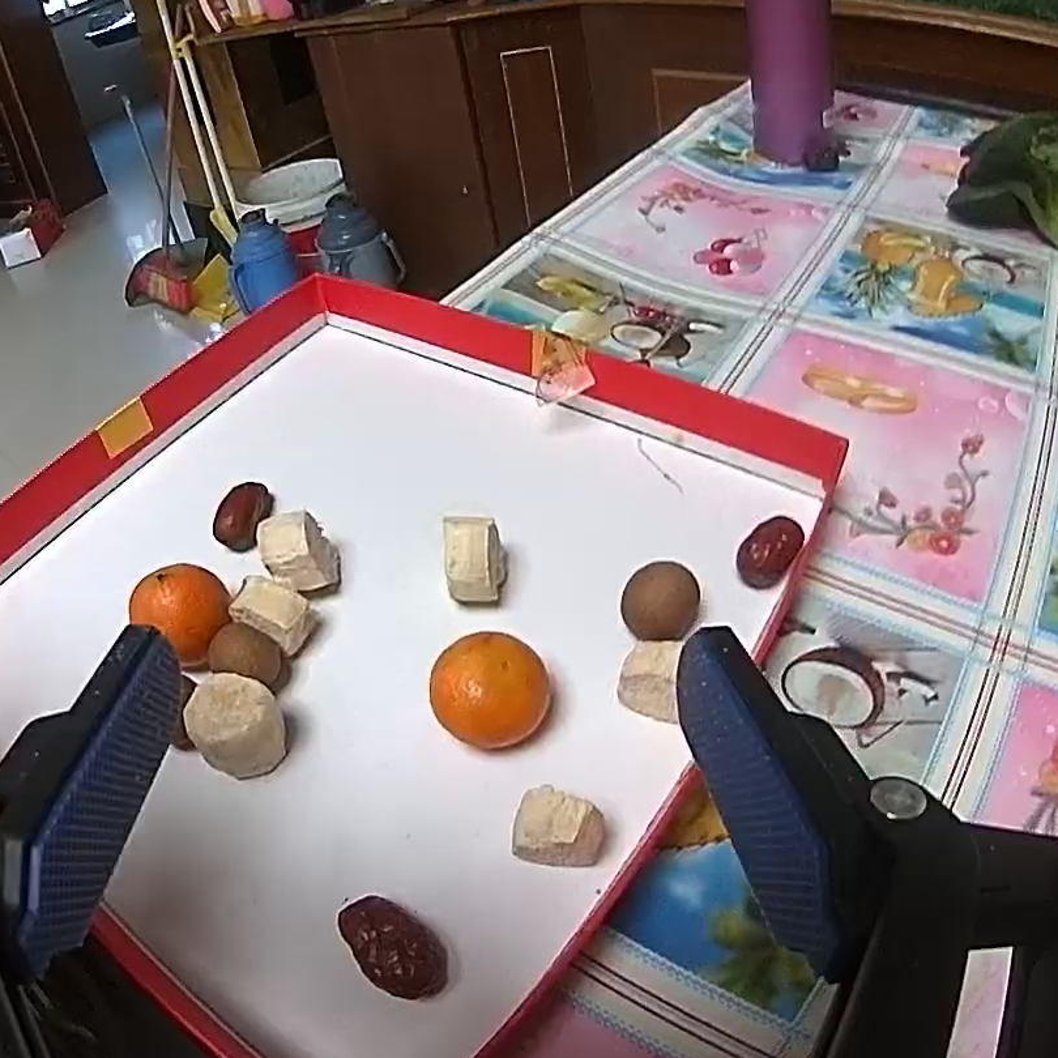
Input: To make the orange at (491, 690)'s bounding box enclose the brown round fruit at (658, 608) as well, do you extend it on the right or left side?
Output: Right
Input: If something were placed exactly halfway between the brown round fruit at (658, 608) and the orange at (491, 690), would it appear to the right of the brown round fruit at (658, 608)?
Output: No
